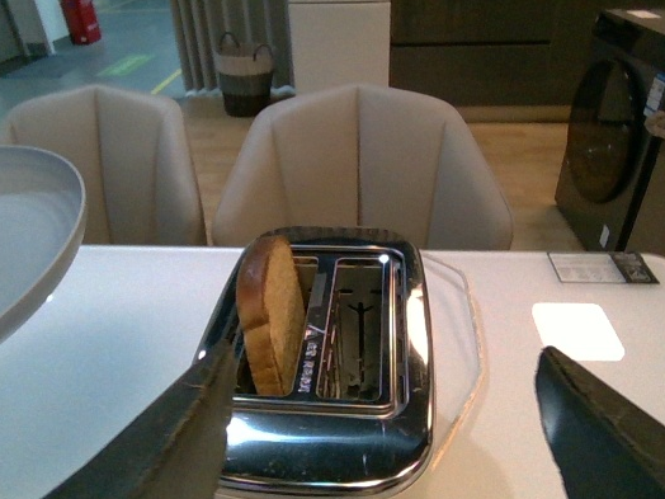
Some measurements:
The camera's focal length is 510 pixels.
From where the picture was taken, the bread near 270,312 is about 32.2 centimeters away.
From where the picture was taken, the spot at pixel 537,315 is about 63.4 centimeters away.
Along the optical axis, the spot at pixel 248,137 is offset behind the spot at pixel 465,399 by 35.0 centimeters.
The picture puts the spot at pixel 439,348 at a depth of 58.7 centimeters.
Measured from the camera, the spot at pixel 452,163 is 86.1 centimeters away.
The vector from the spot at pixel 452,163 to the bread near 270,312 has a length of 62.0 centimeters.
Relative to the camera, the spot at pixel 467,268 sits at a depth of 72.7 centimeters.
